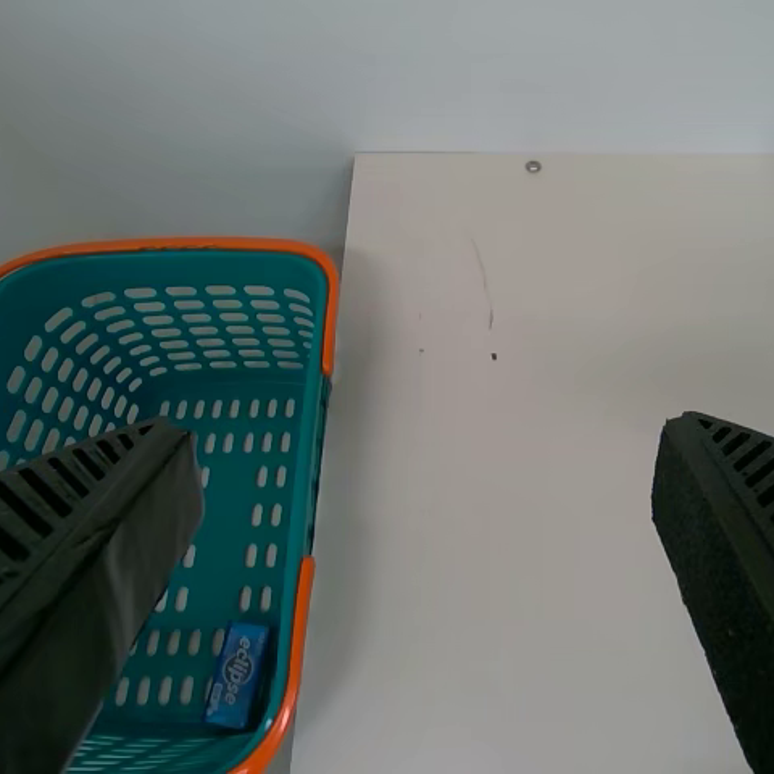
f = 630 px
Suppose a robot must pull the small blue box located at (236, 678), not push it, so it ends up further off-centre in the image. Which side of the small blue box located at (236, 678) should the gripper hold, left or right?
left

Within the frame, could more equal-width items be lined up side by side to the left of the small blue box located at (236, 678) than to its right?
no

